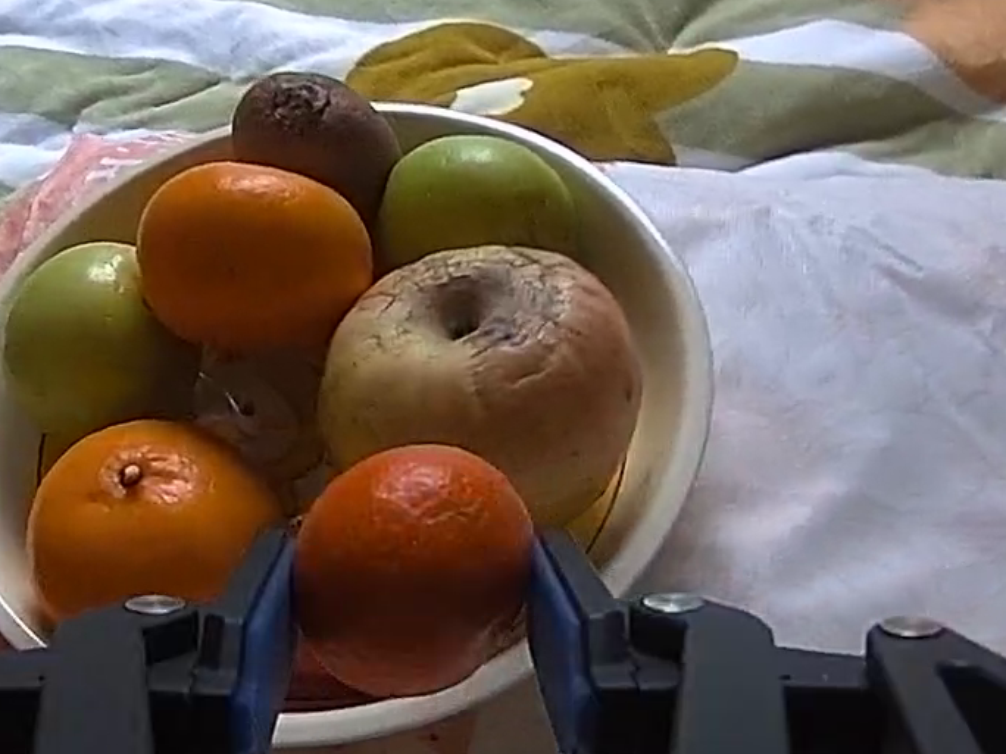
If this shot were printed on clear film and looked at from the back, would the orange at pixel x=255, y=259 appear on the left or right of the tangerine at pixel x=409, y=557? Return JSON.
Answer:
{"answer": "right"}
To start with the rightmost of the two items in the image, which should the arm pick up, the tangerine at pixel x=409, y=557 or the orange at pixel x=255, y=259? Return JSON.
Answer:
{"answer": "the tangerine"}
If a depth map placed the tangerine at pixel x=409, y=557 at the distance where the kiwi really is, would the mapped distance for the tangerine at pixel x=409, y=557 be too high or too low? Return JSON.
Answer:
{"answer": "too high"}
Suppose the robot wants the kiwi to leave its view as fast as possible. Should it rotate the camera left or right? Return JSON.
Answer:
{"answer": "right"}
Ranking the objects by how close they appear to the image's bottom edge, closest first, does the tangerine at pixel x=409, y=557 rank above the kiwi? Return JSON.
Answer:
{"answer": "yes"}
